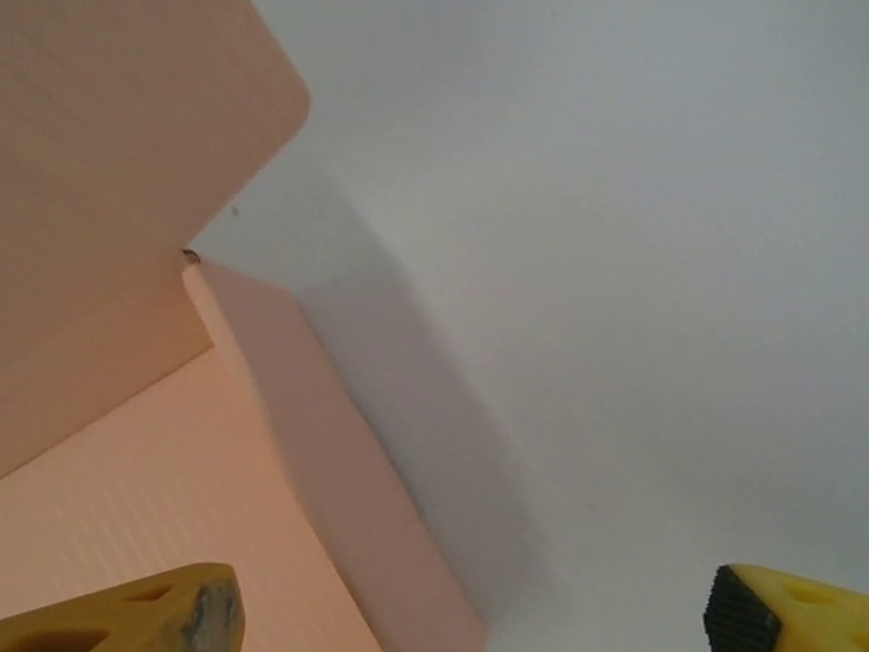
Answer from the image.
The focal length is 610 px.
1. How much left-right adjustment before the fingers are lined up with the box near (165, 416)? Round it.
Left by 3 inches
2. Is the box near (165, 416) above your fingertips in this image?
Yes
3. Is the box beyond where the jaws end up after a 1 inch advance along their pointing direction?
Yes
